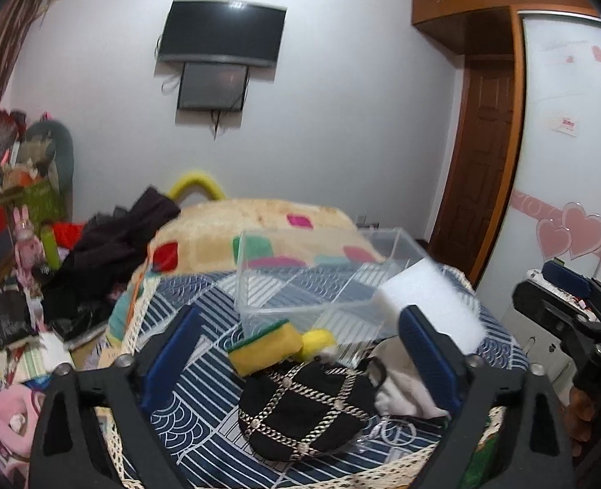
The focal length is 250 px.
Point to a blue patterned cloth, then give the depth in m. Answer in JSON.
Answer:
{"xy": [201, 421], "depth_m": 0.180}

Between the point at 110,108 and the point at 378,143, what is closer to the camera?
the point at 110,108

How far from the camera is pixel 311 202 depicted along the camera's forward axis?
181.9 centimetres

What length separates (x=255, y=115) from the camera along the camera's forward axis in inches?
55.84

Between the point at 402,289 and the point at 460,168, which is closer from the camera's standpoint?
the point at 402,289

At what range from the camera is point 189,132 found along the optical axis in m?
1.327

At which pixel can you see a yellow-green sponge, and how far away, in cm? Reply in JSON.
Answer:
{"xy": [265, 344], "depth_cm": 20.4}

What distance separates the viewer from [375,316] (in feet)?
0.857

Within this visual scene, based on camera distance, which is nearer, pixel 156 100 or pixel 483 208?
pixel 156 100

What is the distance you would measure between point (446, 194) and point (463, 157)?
0.404m

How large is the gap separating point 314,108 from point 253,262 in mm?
1468

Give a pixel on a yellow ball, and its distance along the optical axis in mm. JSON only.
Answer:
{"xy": [319, 340], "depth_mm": 235}

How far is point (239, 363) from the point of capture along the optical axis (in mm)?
206

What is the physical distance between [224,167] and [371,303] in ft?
4.839

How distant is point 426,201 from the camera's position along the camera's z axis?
221.1 cm

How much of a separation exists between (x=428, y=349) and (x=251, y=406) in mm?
171

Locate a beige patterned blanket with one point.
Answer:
(259, 226)

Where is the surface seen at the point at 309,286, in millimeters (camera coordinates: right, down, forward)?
(14, 62, 371)

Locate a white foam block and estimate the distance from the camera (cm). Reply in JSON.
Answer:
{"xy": [432, 301], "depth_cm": 21.8}

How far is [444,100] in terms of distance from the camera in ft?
5.840

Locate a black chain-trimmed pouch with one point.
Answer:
[305,408]

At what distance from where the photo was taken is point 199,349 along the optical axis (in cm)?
25.3

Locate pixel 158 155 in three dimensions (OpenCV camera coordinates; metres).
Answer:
(-0.875, -0.538, 1.318)
